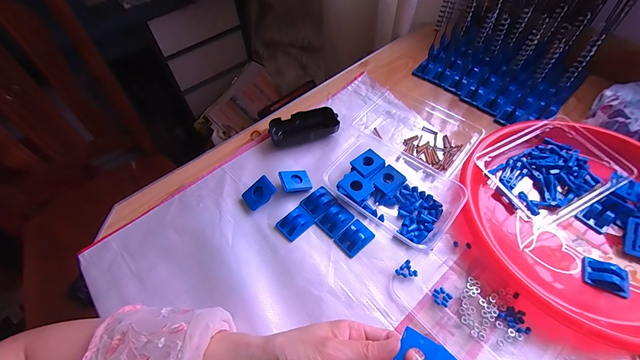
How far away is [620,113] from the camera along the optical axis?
43.9 centimetres

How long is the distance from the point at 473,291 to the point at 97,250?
471 mm

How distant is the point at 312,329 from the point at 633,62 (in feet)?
2.286

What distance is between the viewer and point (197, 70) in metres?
1.123

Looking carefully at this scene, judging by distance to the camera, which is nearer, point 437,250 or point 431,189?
point 437,250

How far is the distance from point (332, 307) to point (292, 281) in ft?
0.185

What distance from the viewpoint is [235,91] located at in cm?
120.0

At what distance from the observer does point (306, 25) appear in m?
1.125

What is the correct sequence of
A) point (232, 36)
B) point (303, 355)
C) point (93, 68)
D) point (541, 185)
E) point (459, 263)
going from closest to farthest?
point (303, 355), point (459, 263), point (541, 185), point (93, 68), point (232, 36)

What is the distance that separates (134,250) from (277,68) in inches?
39.53

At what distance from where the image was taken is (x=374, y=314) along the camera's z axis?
339 millimetres

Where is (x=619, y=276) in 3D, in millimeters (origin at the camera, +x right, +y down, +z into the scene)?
(338, 109, 339)

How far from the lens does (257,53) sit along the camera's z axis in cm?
127.1

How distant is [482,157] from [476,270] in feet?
0.505

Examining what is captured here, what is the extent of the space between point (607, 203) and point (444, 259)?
0.744ft

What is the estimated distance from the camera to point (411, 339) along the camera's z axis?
245 millimetres

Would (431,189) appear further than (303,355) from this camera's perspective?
Yes

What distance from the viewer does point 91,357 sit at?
0.254 meters

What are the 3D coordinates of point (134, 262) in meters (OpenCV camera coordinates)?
(-0.238, 0.105, 0.385)

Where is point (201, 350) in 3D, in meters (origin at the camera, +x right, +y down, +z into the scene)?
(-0.102, 0.147, 0.259)

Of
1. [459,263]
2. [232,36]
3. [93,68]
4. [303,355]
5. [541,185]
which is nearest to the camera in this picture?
[303,355]

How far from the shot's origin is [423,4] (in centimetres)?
64.2
